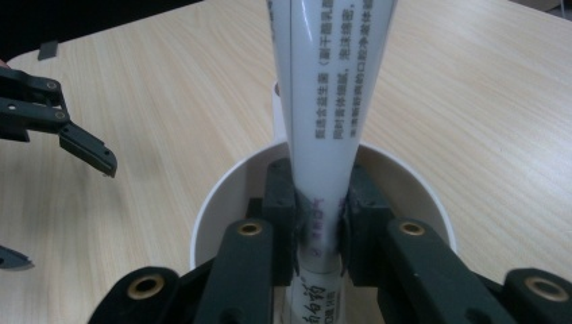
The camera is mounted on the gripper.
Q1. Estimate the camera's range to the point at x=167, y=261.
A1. 18.6 cm, roughly.

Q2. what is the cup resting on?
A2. the cup is resting on a light wood-grain table.

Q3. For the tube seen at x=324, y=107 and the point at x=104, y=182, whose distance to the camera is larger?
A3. The point at x=104, y=182 is deeper.

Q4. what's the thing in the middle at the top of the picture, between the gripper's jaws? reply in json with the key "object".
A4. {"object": "white tube with printed text"}

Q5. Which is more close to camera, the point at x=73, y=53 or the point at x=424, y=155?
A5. the point at x=424, y=155

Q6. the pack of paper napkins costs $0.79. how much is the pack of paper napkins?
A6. $0.79

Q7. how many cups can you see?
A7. there is one cup.

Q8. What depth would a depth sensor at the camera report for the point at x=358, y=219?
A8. It's about 7.3 cm away.

